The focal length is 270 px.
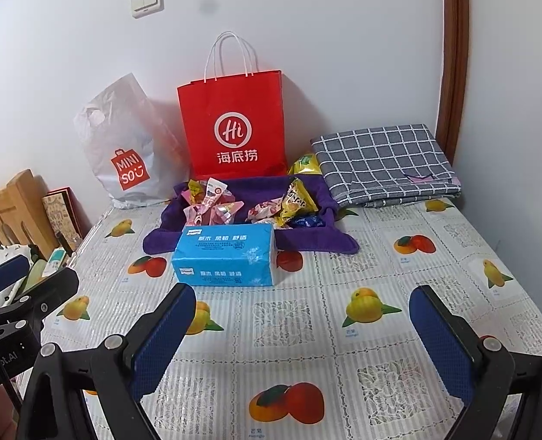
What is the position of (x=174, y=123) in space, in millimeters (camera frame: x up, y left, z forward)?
(254, 266, 656)

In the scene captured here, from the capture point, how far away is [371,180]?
22.00 inches

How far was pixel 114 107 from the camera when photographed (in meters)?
0.462

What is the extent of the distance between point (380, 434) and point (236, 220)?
17.60 inches

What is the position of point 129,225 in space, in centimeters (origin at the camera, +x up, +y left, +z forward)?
(-1.5, 33.7, 57.3)

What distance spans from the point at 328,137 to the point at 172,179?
40.1 centimetres

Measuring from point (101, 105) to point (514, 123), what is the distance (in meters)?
0.901

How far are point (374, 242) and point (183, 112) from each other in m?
0.482

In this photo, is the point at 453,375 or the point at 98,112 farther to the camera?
the point at 98,112

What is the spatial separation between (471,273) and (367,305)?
197 mm

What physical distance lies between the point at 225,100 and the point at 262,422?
1.838 ft

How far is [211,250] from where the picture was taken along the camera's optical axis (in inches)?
15.31

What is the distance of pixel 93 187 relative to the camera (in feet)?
2.538

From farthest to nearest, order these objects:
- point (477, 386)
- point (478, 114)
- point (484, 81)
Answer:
point (478, 114) > point (484, 81) > point (477, 386)

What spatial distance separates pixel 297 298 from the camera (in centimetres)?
37.3

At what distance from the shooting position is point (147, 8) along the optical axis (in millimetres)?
460

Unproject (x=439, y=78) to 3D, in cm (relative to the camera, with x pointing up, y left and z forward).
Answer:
(39.7, -45.7, 55.6)

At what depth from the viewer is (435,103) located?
1.971ft

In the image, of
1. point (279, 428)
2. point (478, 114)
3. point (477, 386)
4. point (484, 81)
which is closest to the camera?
point (477, 386)

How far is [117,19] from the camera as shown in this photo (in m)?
0.467

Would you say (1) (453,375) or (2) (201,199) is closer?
(1) (453,375)

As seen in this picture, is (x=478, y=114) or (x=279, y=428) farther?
(x=478, y=114)

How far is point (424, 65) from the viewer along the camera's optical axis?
54.1 centimetres
